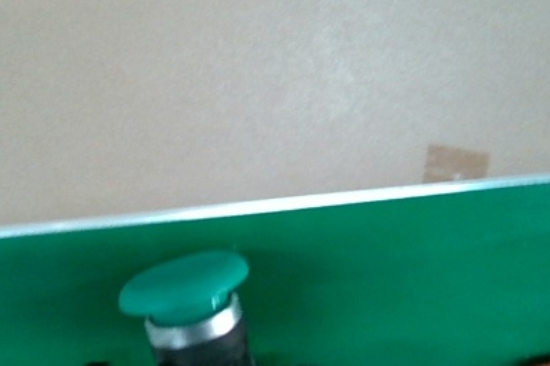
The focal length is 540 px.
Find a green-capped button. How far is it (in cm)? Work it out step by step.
Pixel: (181, 292)
Edges: (122, 312), (248, 270)
Span in the image = √((248 − 122)² + (312 − 270)²) = 133 px
Real span ≈ 4.0 cm
Distance = focal length × real span / span in the image = 540 × 4.0 / 133 = 16.2 cm
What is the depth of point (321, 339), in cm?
17.8
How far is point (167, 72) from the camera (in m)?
0.24
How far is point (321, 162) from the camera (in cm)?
24.5
